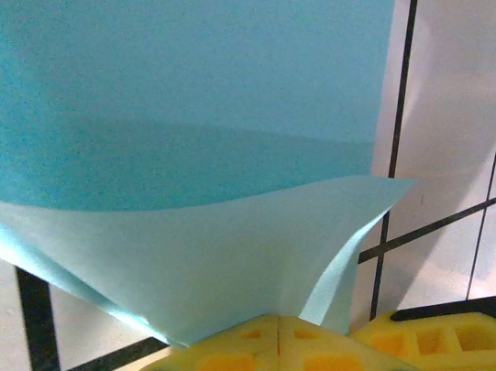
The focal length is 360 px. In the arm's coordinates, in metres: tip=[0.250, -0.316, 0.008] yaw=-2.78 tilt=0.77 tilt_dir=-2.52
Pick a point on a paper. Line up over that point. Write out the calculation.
Paper: at (174, 144)
Spot straight below the gripper: (271, 331)
Error right in the image: about -0.024 m
Error up in the image: about 0.051 m
Image right, in the arm's axes = (cos(yaw), sin(yaw)) = (cos(-2.78), sin(-2.78)) = (-0.935, -0.354)
Image up, in the arm's axes = (-sin(yaw), cos(yaw)) = (0.354, -0.935)
Move = error right * image right + error up * image up = -0.024 * (-0.935, -0.354) + 0.051 * (0.354, -0.935) = (0.040, -0.039) m
Goal = tip + move = (0.250, -0.316) + (0.040, -0.039) = (0.290, -0.355) m
Length of the move = sqrt(0.040^2 + (-0.039)^2) = 0.056 m
Lined up before moving (within 0.02 m)? 0.056 >= 0.02, so no
